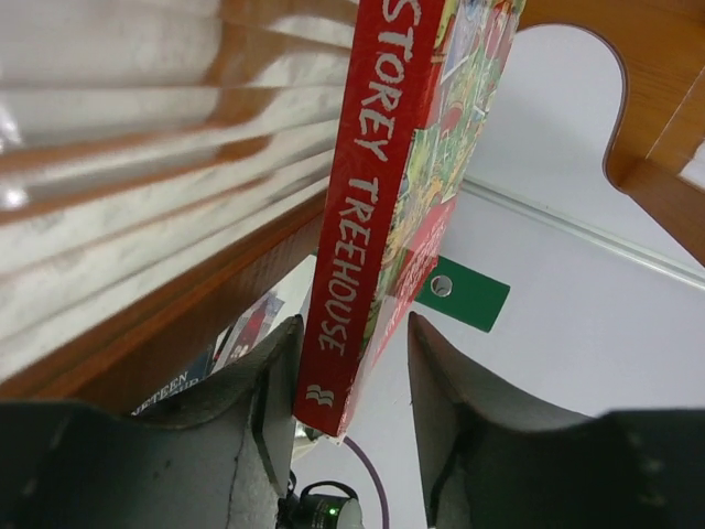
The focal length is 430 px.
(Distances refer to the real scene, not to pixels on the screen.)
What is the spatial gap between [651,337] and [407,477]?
57.9 centimetres

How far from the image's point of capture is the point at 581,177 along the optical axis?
624 millimetres

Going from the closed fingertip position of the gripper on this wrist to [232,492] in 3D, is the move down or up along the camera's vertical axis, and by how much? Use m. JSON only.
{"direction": "down", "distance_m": 0.019}

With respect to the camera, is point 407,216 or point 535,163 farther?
point 535,163

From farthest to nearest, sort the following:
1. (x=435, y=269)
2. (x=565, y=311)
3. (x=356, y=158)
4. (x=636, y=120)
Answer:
(x=565, y=311) > (x=435, y=269) > (x=636, y=120) > (x=356, y=158)

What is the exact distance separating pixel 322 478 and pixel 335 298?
3.216 ft

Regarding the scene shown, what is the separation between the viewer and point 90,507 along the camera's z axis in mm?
38

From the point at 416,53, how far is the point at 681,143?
0.25m

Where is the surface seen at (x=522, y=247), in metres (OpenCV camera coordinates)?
(0.337, -0.038, 0.887)

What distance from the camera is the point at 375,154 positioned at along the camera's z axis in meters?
0.08

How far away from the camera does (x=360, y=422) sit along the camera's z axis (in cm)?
94.4

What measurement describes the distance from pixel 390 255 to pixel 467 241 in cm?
83.4

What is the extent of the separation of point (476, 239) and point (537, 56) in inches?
22.04

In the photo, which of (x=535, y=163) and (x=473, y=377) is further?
(x=535, y=163)

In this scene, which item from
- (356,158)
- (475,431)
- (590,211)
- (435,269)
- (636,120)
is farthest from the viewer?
(590,211)

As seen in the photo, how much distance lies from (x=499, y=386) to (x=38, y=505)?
7.2 cm

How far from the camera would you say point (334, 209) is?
9.2 cm

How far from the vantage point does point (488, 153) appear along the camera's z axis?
0.70m

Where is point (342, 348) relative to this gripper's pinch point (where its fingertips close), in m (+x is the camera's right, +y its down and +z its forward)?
(-0.002, 0.002, -0.043)

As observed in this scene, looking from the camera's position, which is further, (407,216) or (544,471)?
(407,216)

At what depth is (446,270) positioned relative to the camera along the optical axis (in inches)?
23.75

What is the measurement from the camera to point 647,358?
85.6 cm

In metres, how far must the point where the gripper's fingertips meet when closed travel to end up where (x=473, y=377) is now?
0.07

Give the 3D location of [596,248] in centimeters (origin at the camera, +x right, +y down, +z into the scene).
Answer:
(47.9, -3.5, 86.4)

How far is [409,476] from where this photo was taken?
0.93 m

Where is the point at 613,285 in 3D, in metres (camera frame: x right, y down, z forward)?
(0.511, 0.040, 0.862)

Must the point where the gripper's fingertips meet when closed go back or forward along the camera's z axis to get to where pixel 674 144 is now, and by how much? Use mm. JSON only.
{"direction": "forward", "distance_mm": 97}
